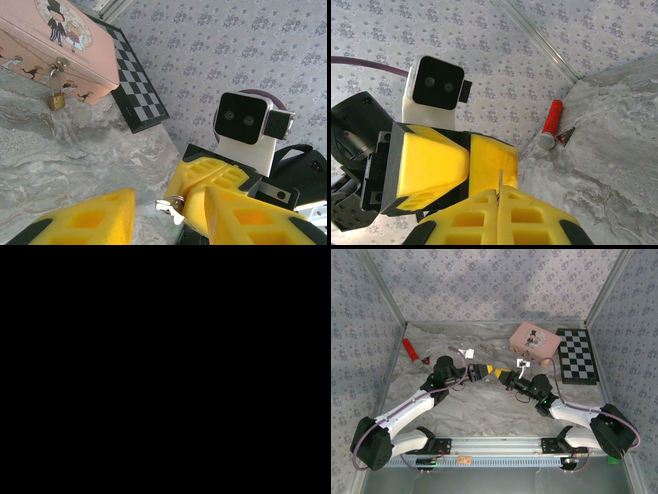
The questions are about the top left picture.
The padlock at 56,100 sits on which side of the fingers, left or right? Tell me briefly.
Left for the padlock at 56,100.

Sideways distance, fingertips to the key at 170,208? No need to be exact. Tell me briefly.
It comes to 1 mm to the right.

In the gripper's frame of reference, is the key at 170,208 up or down from the jaws' axis, and how much? No need to be exact. Tell me briefly.
A correction of 20 mm down.

the depth at the padlock at 56,100? No need to be exact. Tell me briefly.
Its depth is about 360 mm.

